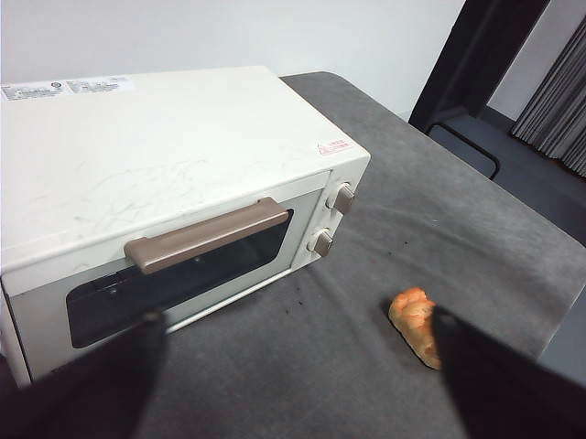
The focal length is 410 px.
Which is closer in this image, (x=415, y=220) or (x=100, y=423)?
(x=100, y=423)

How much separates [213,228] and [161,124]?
5.06 inches

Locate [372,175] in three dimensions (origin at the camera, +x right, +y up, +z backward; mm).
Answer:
(143, 89, -823)

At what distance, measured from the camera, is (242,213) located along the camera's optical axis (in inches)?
13.72

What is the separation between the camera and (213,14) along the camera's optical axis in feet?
2.582

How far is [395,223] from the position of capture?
728 mm

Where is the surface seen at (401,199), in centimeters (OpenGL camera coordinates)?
(19.2, 3.8, -78.7)

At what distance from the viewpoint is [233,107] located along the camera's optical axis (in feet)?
1.473

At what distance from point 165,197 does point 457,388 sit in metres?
0.268

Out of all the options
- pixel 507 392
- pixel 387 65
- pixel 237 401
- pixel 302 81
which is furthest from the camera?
pixel 387 65

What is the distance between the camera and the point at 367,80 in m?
1.342

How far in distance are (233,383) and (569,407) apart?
0.413 meters

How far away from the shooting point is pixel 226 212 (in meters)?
0.347

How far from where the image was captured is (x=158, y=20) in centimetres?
71.8

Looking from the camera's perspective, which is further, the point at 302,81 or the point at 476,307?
the point at 302,81

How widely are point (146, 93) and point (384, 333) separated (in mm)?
403

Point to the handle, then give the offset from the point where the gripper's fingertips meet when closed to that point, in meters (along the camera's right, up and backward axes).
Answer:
(208, 236), offset (-0.071, 0.017, -0.196)

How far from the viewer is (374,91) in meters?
1.418
